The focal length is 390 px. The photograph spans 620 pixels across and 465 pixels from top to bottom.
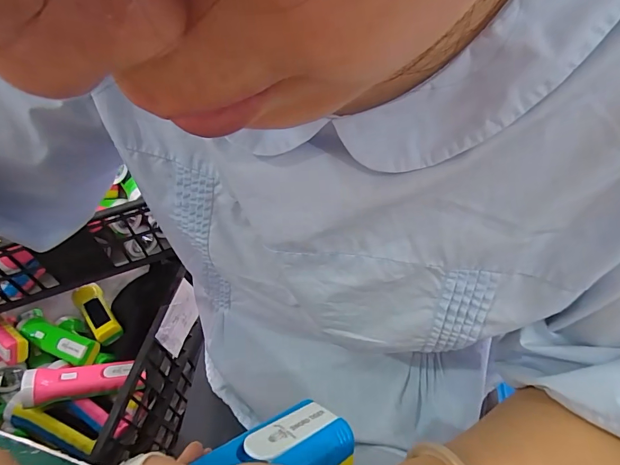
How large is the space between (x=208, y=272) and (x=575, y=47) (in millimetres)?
291

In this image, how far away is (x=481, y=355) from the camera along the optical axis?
33.1 cm

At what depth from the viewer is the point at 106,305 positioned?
0.72 meters

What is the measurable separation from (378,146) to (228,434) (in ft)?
1.15

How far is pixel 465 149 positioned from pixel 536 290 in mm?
91

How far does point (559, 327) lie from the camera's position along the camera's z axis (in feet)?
0.73

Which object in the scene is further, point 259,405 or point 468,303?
point 259,405

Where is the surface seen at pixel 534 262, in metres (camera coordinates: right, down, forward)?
(0.110, 0.015, 0.199)

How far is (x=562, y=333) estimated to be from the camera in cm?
22.6

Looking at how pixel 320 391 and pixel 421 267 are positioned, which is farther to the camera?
pixel 320 391

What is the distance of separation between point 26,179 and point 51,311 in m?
0.64

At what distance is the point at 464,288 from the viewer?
0.21 m

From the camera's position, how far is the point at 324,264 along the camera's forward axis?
22.1 cm

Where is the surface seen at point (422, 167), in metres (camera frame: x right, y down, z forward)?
(0.048, -0.028, 0.170)

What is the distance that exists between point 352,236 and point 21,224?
0.729ft

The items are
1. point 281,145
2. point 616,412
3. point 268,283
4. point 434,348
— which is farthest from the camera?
point 268,283

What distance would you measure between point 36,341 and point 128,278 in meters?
0.20

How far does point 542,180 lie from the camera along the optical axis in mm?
175

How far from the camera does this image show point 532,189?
0.585 feet

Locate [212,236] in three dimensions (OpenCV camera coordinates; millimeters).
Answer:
(-69, 3, 270)

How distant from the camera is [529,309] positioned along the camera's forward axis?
206 mm

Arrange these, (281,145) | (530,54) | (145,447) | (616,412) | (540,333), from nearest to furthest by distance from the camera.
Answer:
(530,54) → (281,145) → (616,412) → (540,333) → (145,447)

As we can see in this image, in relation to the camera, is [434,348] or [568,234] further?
[434,348]
